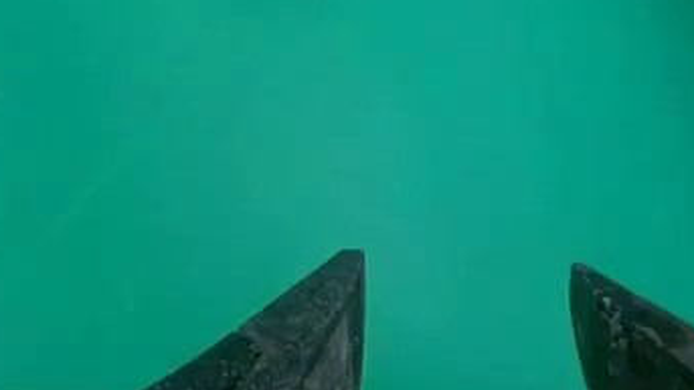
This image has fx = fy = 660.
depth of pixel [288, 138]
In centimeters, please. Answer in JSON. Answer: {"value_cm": 21.6}
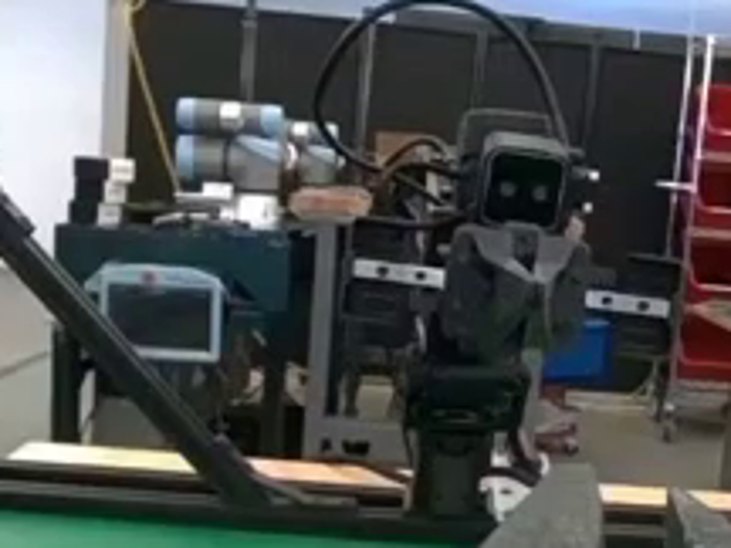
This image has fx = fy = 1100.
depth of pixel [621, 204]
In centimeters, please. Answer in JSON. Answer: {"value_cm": 375.2}
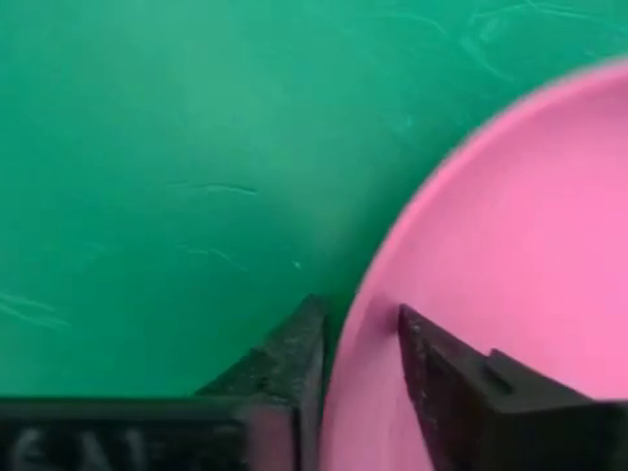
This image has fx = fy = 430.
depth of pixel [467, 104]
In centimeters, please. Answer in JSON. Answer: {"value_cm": 11.4}
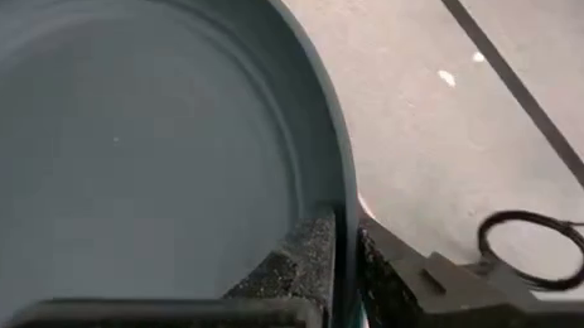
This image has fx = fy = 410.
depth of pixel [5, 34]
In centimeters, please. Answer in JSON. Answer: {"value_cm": 15.0}
